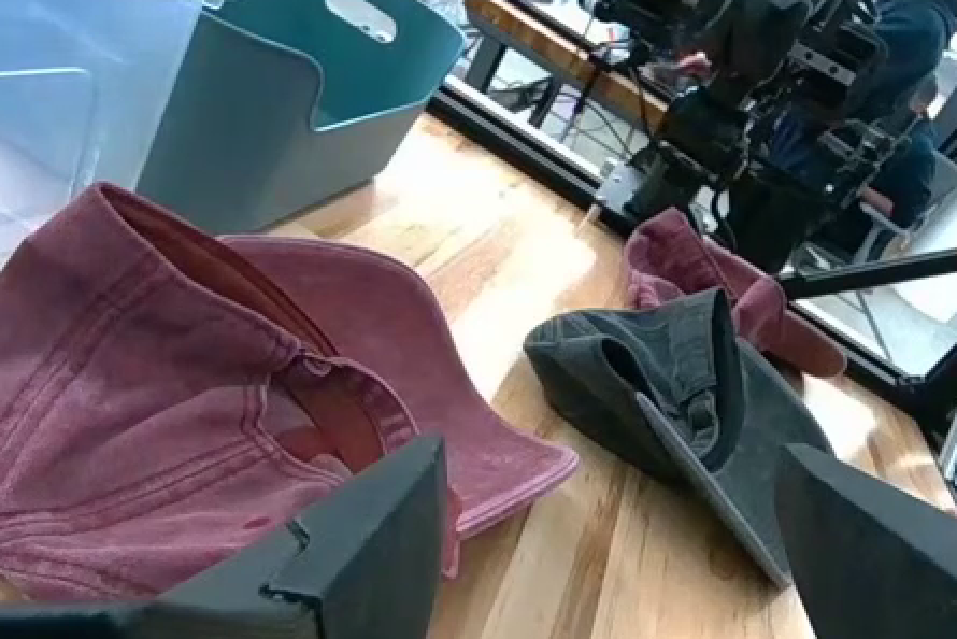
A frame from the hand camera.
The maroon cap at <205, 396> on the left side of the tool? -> yes
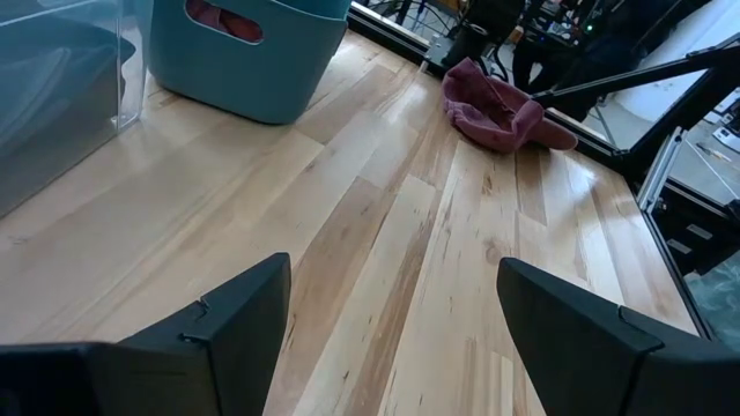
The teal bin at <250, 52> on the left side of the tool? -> yes
